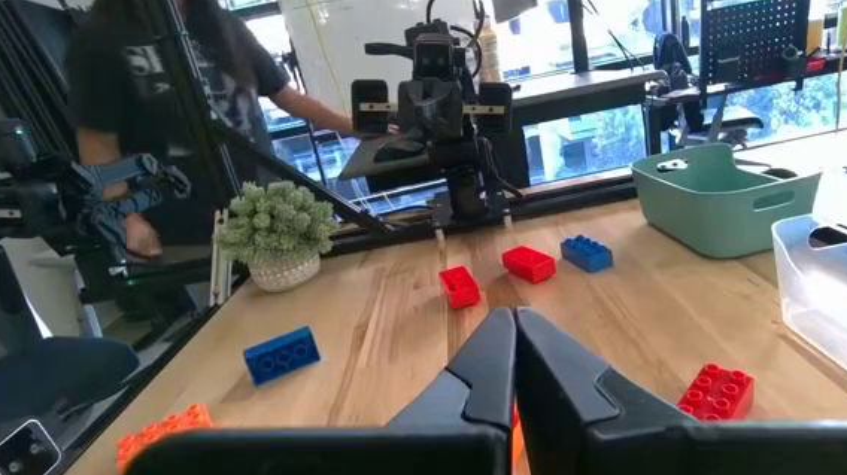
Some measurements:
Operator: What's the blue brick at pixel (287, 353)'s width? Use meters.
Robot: Approximately 0.035 meters.
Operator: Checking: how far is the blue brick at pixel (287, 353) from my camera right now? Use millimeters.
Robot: Approximately 460 millimeters.
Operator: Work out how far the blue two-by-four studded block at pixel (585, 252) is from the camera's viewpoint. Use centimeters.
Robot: Approximately 55.3 centimeters.
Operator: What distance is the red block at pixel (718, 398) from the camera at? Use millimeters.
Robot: Approximately 305 millimeters.
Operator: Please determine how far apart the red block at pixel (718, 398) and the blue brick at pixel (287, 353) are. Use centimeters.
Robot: Approximately 36.5 centimeters.
